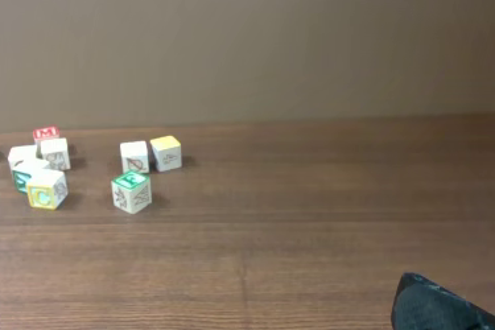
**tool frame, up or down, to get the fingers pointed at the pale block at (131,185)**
down

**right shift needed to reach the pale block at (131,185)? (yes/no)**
no

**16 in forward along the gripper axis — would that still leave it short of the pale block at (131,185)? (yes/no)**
no

